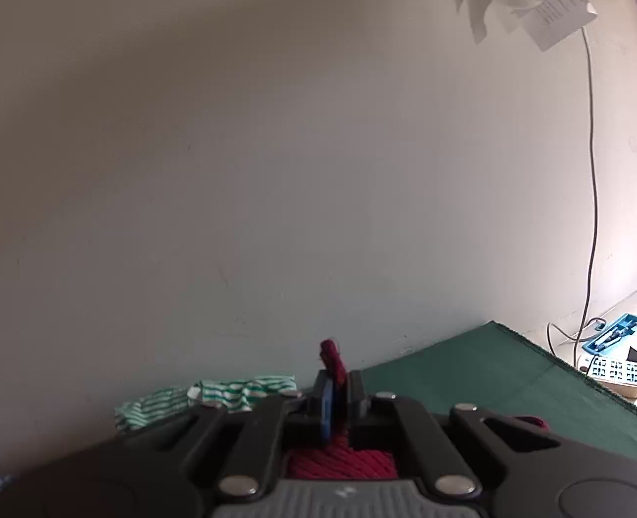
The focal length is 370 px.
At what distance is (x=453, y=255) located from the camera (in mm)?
639

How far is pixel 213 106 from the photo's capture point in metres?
0.50

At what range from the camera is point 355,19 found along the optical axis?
49.9cm

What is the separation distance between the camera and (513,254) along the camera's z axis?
26.58 inches

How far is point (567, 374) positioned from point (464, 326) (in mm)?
237

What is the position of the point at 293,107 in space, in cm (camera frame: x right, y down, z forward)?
(-4.0, -22.7, 52.1)

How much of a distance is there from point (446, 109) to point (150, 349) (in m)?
0.63

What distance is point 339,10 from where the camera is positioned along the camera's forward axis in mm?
490

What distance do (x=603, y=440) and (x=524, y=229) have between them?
17.86 inches

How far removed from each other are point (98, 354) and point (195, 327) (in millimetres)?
187

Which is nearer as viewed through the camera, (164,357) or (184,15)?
(184,15)

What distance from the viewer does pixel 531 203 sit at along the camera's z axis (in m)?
0.66

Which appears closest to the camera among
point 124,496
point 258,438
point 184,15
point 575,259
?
point 124,496

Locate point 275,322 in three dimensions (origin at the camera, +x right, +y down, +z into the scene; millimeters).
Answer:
(-70, 100, 587)

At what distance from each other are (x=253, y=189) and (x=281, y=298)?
0.17 m

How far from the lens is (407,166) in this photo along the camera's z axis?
1.904ft

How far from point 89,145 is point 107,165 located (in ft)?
0.15

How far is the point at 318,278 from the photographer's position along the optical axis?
0.59 meters

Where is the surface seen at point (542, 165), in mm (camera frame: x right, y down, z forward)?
(453, -204, 646)

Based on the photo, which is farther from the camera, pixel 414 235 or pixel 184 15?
pixel 414 235

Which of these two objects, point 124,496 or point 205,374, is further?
point 205,374

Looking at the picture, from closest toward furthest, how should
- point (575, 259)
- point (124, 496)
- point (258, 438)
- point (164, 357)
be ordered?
point (124, 496), point (258, 438), point (164, 357), point (575, 259)

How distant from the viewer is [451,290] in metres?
0.65
